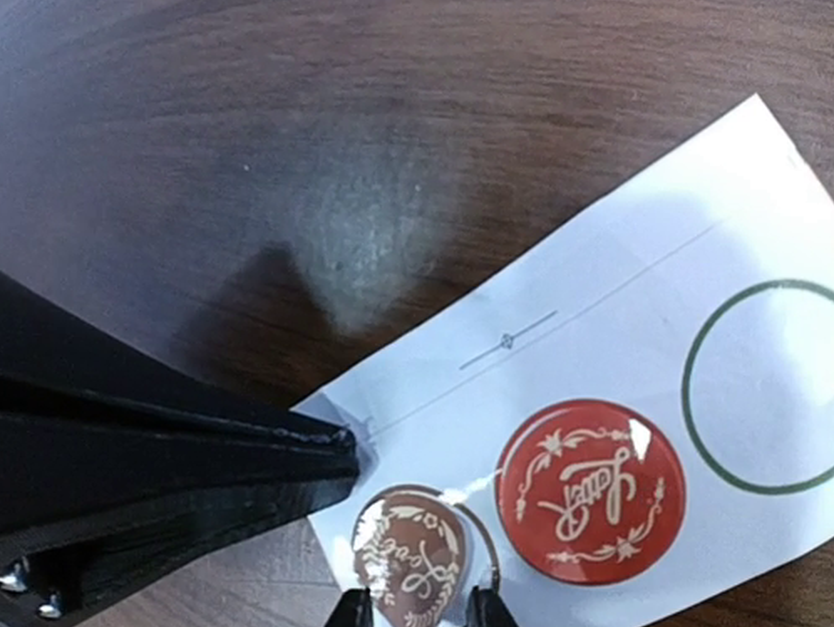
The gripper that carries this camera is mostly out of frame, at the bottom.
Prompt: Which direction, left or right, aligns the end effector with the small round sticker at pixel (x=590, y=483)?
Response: Right

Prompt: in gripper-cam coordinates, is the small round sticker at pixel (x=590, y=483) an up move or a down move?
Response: Up

